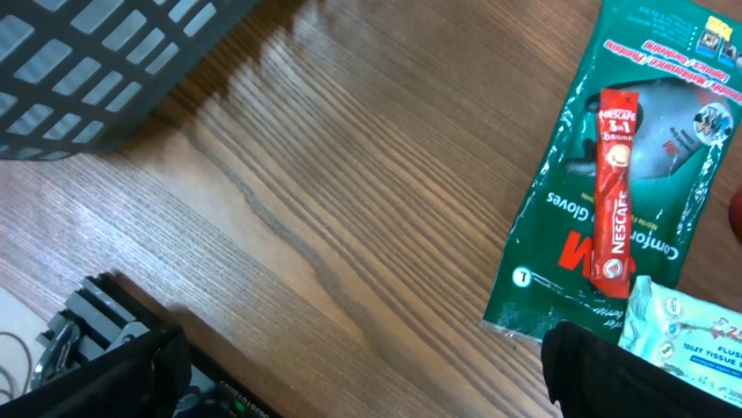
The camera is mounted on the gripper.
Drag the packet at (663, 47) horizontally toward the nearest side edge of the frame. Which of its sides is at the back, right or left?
Left.
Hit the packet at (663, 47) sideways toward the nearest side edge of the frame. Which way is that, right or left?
Right.
